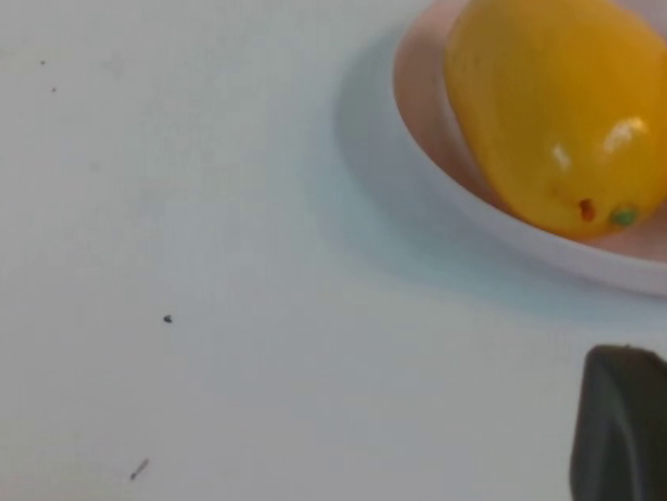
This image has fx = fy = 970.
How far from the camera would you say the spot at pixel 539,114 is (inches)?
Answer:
roughly 11.2 in
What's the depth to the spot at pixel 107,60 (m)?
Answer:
roughly 0.384 m
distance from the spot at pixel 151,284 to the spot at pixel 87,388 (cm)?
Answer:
roughly 4.1 cm
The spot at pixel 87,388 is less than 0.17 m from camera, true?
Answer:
nope
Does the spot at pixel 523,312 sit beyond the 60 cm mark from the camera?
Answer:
nope
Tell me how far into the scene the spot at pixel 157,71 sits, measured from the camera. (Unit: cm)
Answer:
roughly 37.8 cm
